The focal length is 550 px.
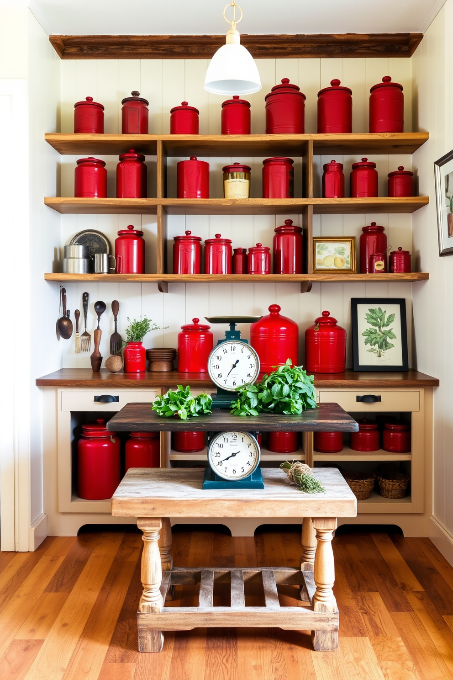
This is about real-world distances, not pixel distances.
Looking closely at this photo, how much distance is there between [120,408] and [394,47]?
267cm

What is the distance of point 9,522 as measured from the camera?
9.30ft

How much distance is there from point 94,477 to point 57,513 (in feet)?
0.93

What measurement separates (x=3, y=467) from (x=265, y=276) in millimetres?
1715

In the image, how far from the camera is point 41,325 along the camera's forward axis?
10.0 feet

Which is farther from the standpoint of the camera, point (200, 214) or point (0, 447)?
point (200, 214)

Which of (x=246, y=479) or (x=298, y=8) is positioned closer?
(x=246, y=479)

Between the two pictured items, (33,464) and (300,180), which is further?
(300,180)

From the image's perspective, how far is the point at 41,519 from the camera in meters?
2.96

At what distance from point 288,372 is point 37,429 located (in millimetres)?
1561

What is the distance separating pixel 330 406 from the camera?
2.26m

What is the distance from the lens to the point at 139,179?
10.5 ft

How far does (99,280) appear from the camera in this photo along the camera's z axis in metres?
3.16

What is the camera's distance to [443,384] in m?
2.87

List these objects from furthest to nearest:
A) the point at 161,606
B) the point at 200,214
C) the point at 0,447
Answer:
1. the point at 200,214
2. the point at 0,447
3. the point at 161,606

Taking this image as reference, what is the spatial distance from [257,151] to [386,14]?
3.25ft

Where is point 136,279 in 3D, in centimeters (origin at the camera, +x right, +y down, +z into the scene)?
(-51, -34, 314)

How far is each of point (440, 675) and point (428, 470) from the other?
4.13ft

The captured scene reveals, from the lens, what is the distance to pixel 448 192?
274cm

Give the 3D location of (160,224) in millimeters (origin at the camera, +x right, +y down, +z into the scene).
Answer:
(-377, -656, 3125)

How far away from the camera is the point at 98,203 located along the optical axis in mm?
3115

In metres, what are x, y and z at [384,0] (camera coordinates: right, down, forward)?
(0.82, -1.76, 2.87)

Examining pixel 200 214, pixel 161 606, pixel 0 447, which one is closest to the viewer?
pixel 161 606
